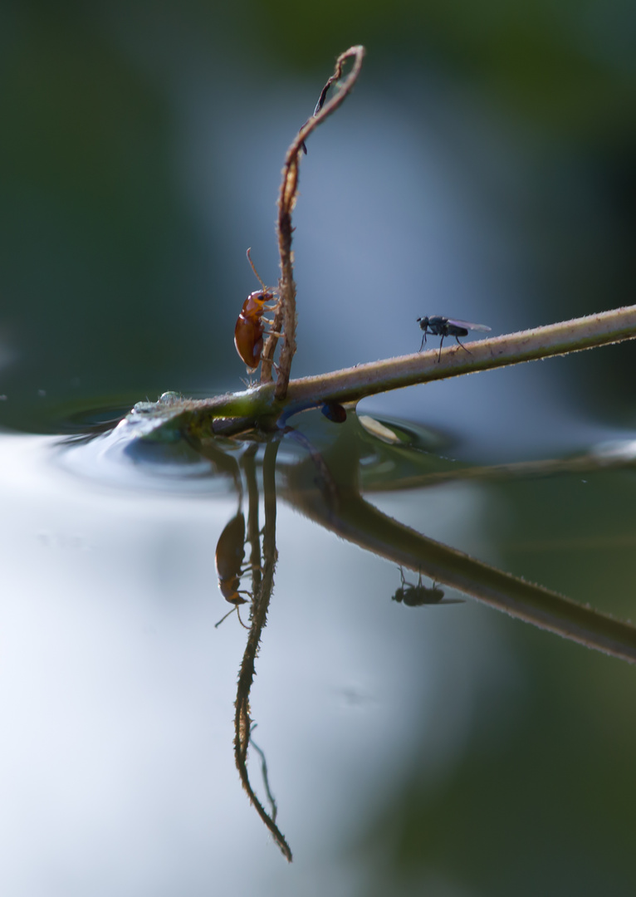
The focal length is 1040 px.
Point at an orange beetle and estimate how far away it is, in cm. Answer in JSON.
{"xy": [252, 323], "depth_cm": 4.5}
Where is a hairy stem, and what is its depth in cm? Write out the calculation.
Location: (288, 230)
Endpoints: (277, 396), (349, 46)
Size in the image = √((349 - 277)² + (396 - 46)²) = 357 px
Physical size ≈ 1.3 cm
Distance = focal length × physical size / size in the image = 1040 × 1.3 / 357 = 3.8 cm
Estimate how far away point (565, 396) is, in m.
0.053
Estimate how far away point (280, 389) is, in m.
0.042
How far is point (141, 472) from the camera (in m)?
0.040
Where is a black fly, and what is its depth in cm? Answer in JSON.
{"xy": [447, 329], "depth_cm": 4.6}
